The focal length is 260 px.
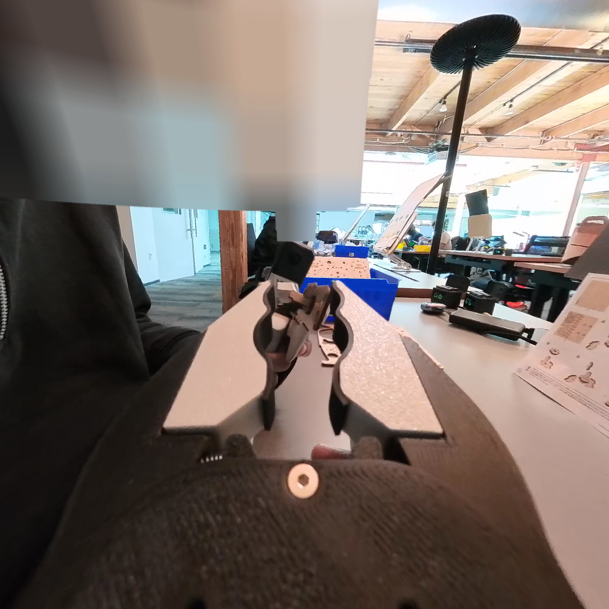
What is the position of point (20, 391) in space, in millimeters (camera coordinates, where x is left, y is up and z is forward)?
(189, -58, 170)

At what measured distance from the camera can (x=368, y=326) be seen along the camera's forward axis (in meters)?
0.10

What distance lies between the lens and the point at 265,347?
107mm

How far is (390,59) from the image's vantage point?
3722 millimetres

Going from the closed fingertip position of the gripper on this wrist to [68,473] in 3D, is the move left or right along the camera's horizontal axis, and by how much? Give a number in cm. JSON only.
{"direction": "left", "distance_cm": 15.9}

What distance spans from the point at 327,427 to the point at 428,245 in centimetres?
455.4

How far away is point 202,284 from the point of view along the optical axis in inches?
172.97

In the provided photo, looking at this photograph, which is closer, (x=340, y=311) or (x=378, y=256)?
(x=340, y=311)

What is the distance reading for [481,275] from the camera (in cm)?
314.8

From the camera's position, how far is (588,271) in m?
0.36

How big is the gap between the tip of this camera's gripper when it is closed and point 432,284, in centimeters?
95.9

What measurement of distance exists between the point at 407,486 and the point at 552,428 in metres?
0.34

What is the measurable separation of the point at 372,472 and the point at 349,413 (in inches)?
0.78

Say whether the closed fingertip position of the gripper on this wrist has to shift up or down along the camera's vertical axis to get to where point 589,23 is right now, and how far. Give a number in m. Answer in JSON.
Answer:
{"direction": "up", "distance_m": 2.093}

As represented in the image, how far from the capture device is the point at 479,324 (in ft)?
1.78

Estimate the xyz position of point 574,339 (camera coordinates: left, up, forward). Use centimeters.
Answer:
(-35.2, -4.6, 33.3)

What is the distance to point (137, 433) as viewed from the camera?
6.2cm

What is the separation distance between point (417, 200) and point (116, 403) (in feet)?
4.69

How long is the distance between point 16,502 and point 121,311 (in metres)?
0.15

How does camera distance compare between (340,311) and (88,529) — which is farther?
(340,311)

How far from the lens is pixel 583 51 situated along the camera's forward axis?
2.89m

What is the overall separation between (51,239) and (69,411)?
0.449 ft

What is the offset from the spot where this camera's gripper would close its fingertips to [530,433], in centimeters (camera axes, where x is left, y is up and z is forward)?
(-23.5, -14.8, 11.3)

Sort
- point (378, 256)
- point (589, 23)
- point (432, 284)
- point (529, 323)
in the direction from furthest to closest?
point (378, 256)
point (589, 23)
point (432, 284)
point (529, 323)

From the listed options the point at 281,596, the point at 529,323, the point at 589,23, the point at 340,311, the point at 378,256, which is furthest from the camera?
the point at 378,256

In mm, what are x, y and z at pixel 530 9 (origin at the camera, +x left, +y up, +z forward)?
(-1614, 2109, 1827)

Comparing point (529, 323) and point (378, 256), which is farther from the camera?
point (378, 256)
